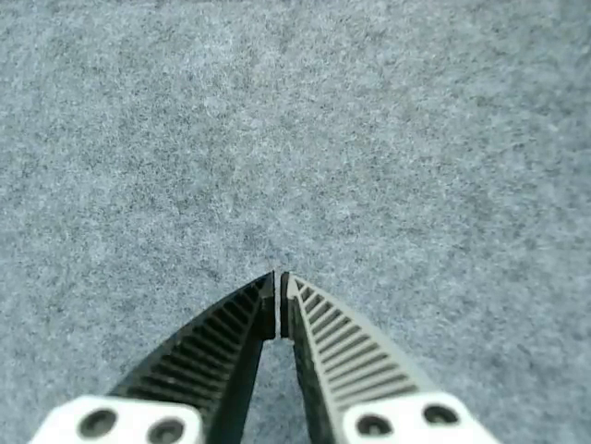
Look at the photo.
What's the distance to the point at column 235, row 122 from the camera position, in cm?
16 centimetres
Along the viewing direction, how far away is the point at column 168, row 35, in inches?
7 inches
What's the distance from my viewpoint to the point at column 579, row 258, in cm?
12 centimetres
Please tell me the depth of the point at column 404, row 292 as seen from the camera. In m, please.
0.13 metres
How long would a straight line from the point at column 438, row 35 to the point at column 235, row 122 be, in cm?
8 centimetres
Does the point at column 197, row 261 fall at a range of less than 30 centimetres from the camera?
yep
